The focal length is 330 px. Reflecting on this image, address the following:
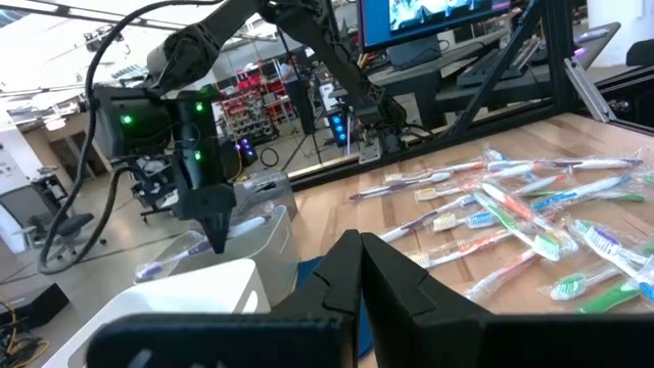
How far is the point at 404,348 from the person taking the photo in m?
0.065

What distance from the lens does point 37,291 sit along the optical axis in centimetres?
269.1

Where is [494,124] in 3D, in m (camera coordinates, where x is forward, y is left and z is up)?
(0.642, -0.320, 0.122)

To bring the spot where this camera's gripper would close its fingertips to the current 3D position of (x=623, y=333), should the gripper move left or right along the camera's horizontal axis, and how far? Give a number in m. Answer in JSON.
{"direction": "right", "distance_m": 0.021}

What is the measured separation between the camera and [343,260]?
83mm

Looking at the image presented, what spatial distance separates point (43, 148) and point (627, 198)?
19.281ft

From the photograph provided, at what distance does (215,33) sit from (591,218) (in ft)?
1.571

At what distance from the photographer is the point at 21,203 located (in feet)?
11.859

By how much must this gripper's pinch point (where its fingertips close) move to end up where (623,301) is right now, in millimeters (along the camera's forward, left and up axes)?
(127, -202, -63)

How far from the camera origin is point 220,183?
1.295 feet

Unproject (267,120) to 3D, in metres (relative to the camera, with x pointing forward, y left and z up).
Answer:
(4.604, 0.872, 0.930)

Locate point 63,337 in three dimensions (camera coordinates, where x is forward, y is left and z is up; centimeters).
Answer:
(213.0, 173.2, -98.2)

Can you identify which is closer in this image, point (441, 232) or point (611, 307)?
point (611, 307)

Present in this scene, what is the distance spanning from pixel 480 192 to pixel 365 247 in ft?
1.231

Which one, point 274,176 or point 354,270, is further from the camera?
point 274,176

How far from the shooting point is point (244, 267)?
0.353m

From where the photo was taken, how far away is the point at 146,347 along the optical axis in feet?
0.118

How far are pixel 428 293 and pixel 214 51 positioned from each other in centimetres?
43.4

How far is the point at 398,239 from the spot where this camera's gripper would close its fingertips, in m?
0.299

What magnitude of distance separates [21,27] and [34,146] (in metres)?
1.480

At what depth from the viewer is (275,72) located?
4.450m

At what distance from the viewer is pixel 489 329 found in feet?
0.119

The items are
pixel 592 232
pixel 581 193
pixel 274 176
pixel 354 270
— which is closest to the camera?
pixel 354 270

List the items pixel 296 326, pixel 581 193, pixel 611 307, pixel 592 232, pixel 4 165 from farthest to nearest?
1. pixel 4 165
2. pixel 581 193
3. pixel 592 232
4. pixel 611 307
5. pixel 296 326

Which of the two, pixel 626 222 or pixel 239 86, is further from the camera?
pixel 239 86

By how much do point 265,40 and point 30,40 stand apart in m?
2.921

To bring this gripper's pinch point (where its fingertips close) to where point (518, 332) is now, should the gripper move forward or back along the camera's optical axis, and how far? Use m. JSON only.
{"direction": "back", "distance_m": 0.074}
